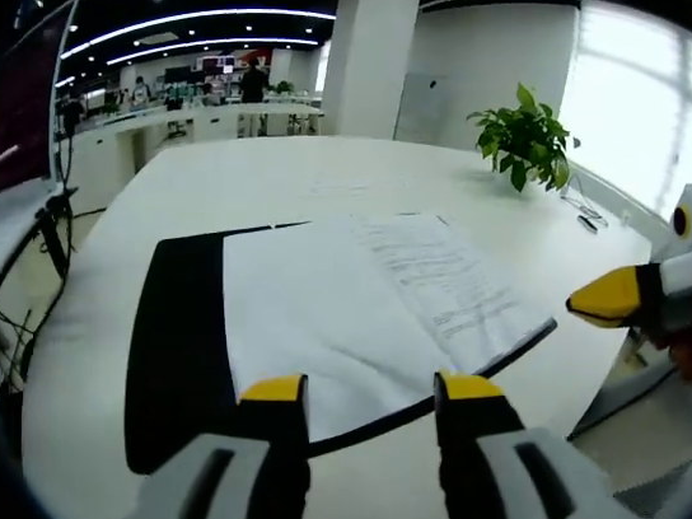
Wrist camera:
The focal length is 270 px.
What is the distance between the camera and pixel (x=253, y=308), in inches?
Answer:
10.2 inches
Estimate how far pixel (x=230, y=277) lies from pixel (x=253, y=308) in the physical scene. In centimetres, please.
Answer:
6.0 centimetres
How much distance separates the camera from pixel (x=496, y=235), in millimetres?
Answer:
466 millimetres
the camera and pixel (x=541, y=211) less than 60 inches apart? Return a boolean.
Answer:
true
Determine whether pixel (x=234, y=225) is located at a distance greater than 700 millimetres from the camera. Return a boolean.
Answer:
false
